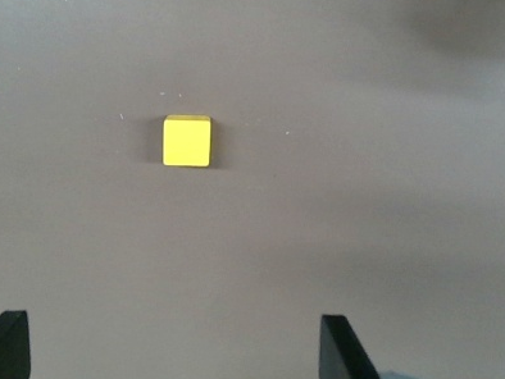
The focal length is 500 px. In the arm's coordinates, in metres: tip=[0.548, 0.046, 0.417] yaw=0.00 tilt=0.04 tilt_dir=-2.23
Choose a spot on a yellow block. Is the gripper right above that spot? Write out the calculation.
Yellow block: at (186, 144)
Where the gripper would land: (206, 151)
Gap right in the image ≈ -0.021 m
Gap up in the image ≈ 0.009 m
Image right, in the arm's axes = (cos(yaw), sin(yaw)) = (cos(0.00), sin(0.00)) = (1.000, 0.000)
Image up, in the arm's axes = (-sin(yaw), cos(yaw)) = (0.000, 1.000)
Move = gap right × image right + gap up × image up = -0.021 × (1.000, 0.000) + 0.009 × (0.000, 1.000) = (-0.021, 0.009) m
Target = tip + move = (0.548, 0.046) + (-0.021, 0.009) = (0.527, 0.055) m
Distance to move = √((-0.021)² + 0.009²) = 0.023 m
Lined up (within 0.02 m)? 0.023 ≥ 0.02, so no
